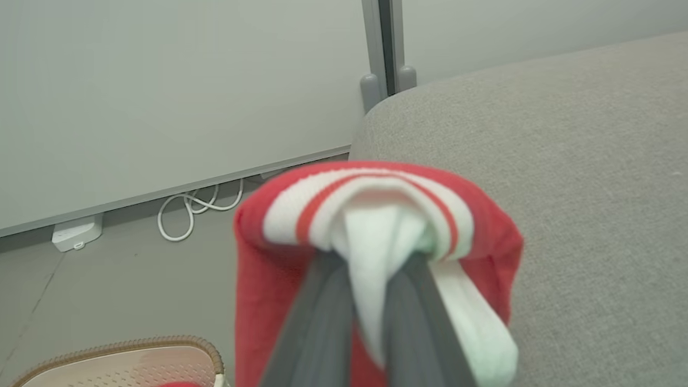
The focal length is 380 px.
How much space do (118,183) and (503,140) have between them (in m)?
0.791

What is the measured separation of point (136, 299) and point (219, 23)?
535 millimetres

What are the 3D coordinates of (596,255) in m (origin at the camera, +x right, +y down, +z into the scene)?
(0.166, 0.041, 0.236)

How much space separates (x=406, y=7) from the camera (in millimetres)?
675

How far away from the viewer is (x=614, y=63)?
41.1 centimetres

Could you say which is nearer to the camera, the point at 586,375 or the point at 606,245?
the point at 586,375

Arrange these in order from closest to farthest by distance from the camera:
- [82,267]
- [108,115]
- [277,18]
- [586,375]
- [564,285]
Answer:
[586,375]
[564,285]
[277,18]
[108,115]
[82,267]

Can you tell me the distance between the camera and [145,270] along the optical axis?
0.795 metres

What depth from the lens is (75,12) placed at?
23.48 inches

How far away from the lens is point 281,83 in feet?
2.403

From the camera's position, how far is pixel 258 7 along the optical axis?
63.6 cm

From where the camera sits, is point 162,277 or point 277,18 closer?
point 277,18

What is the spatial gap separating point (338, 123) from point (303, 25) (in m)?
0.221

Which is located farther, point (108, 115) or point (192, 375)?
point (108, 115)

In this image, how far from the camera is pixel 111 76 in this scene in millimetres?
672

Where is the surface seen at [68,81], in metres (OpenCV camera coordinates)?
(-0.484, -0.196, 0.665)

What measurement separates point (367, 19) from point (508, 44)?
1.030 ft

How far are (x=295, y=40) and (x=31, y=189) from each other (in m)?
0.625

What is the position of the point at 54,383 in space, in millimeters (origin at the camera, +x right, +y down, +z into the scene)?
(-371, 243, 501)

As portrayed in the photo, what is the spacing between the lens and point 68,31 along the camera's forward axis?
61.4 centimetres

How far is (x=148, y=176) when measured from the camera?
82.3 centimetres

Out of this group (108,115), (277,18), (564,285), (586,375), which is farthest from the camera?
(108,115)

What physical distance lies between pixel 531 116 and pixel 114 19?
0.652 metres
